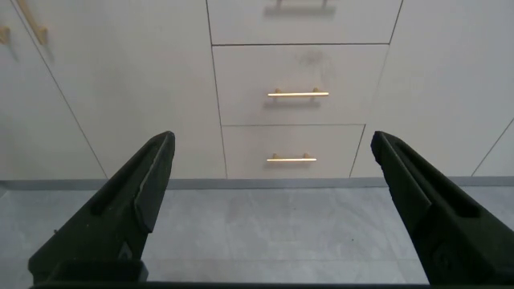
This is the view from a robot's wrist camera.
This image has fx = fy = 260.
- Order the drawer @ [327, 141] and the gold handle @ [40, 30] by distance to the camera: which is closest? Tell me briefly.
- Looks like the gold handle.
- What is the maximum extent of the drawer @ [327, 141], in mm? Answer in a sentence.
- I'd say 396 mm.
